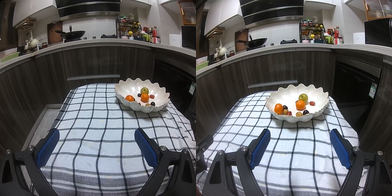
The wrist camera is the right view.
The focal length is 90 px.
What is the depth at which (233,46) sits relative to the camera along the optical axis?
1.180m

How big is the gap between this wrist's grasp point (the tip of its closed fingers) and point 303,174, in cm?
15.4

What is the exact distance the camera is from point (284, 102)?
0.489m

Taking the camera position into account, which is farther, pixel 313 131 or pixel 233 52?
pixel 233 52

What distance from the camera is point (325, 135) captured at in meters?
0.281

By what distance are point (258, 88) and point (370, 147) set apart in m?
1.164

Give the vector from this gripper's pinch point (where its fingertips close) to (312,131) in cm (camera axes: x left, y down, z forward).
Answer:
(-5.5, 7.2, 18.1)

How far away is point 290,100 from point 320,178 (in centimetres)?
40.0

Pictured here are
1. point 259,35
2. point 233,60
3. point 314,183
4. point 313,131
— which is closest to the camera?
point 314,183

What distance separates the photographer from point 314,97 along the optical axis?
1.545 feet

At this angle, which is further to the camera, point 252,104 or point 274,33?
point 274,33

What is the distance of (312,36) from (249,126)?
1207mm

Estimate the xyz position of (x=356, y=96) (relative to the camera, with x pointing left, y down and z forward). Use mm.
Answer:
(-442, -19, 547)

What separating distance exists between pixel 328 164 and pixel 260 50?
0.984m

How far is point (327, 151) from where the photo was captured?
225mm

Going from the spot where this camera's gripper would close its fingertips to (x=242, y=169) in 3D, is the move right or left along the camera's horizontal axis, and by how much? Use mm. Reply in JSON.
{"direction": "left", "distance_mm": 49}

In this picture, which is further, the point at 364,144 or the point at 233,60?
the point at 233,60

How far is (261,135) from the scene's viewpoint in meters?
0.093

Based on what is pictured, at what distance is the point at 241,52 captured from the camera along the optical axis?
1.250 meters

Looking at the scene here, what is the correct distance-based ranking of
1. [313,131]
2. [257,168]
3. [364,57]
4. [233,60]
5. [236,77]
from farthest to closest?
[236,77]
[233,60]
[364,57]
[313,131]
[257,168]

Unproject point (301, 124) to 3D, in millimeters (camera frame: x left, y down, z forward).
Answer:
(-29, 101, 347)

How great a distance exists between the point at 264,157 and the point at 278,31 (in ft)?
5.028

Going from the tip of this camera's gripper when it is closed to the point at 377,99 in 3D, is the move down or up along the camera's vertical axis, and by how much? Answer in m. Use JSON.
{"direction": "up", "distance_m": 0.044}

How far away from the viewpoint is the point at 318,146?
0.812 feet

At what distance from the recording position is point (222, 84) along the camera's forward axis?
3.099 ft

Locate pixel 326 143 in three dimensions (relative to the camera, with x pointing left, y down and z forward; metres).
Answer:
(-0.100, 0.142, 0.249)

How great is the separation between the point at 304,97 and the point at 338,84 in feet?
1.903
